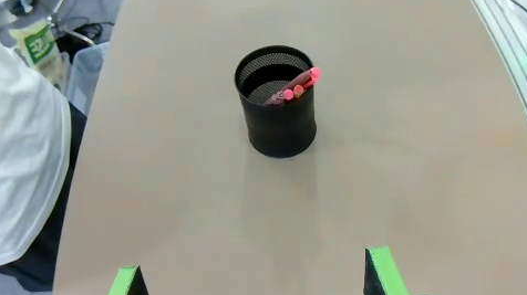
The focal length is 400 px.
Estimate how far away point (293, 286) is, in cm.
38.6
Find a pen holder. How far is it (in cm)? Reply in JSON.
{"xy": [280, 129], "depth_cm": 41.6}
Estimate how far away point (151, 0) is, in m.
0.663
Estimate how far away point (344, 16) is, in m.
0.568
